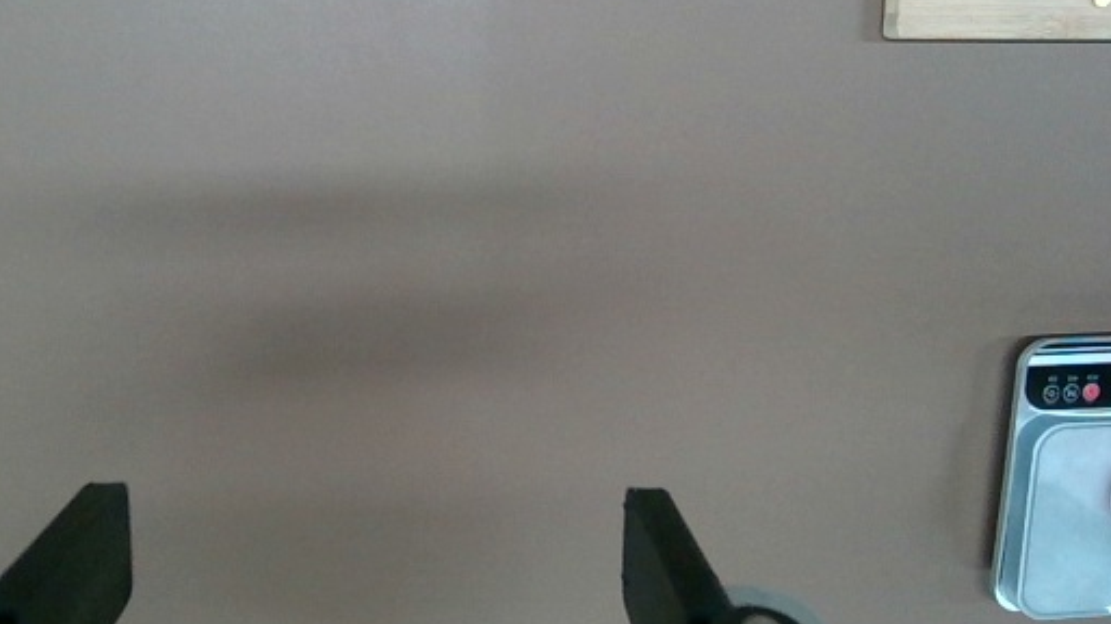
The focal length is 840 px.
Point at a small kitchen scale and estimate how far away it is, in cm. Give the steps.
Pixel: (1060, 503)
Opposite edges: (1056, 339), (1056, 618)
Span in the image = 618 - 339 = 279 px
Actual span: about 19.9 cm
Distance from the camera = focal length * actual span / span in the image = 840 * 19.9 / 279 = 59.9 cm
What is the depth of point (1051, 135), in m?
0.549
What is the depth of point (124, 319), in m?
0.509
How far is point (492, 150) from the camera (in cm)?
51.4
